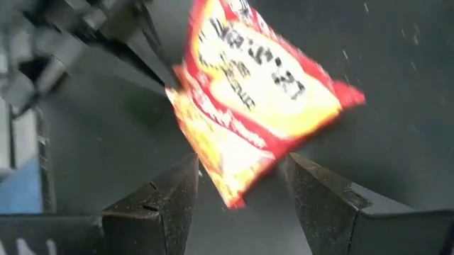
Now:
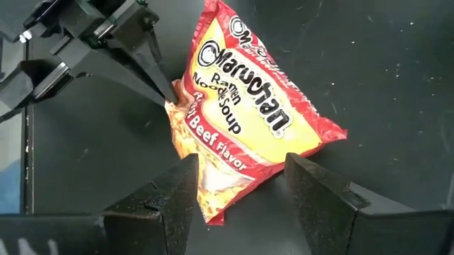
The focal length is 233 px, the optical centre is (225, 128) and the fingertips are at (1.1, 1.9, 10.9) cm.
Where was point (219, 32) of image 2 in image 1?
[218, 7]
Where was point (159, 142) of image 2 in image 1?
[169, 132]
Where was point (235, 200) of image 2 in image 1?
[254, 181]
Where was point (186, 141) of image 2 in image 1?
[199, 125]
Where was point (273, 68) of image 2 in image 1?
[279, 38]
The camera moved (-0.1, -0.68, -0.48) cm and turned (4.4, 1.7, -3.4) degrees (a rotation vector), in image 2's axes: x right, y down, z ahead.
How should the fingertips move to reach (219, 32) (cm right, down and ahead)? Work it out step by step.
Same point in image 1: (218, 7)
Lens distortion: small
With the camera's turn undone = (218, 7) rotated by (-4.4, -1.7, 3.4) degrees = (218, 28)
Parallax in y = 28 − 32 = -4 px, too small to triangulate
Estimated depth ≈ 16.7 cm
Right of the camera = (x − centre x) × depth ÷ focal length = (219 − 225) × 16.7 ÷ 233 = -0.4 cm
Down from the camera = (y − centre y) × depth ÷ focal length = (32 − 128) × 16.7 ÷ 233 = -6.9 cm
From the fingertips = (right, down, depth) − fingertips = (-0.4, -6.9, 16.7) − (1.1, 1.9, 10.9) = (-1.5, -8.8, 5.8) cm
Between the fingers? no
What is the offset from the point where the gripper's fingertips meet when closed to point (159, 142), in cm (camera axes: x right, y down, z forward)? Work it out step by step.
Same point in image 1: (169, 132)
Lens distortion: small
With the camera's turn undone = (169, 132) rotated by (-4.4, -1.7, 3.4) degrees = (161, 146)
Parallax in y = 146 − 142 = 4 px, too small to triangulate
Estimated depth ≈ 22.0 cm
Right of the camera = (x − centre x) × depth ÷ focal length = (159 − 225) × 22.0 ÷ 233 = -6.2 cm
Down from the camera = (y − centre y) × depth ÷ focal length = (142 − 128) × 22.0 ÷ 233 = 1.3 cm
From the fingertips = (right, down, depth) − fingertips = (-6.2, 1.3, 22.0) − (1.1, 1.9, 10.9) = (-7.3, -0.6, 11.1) cm
Between the fingers? no
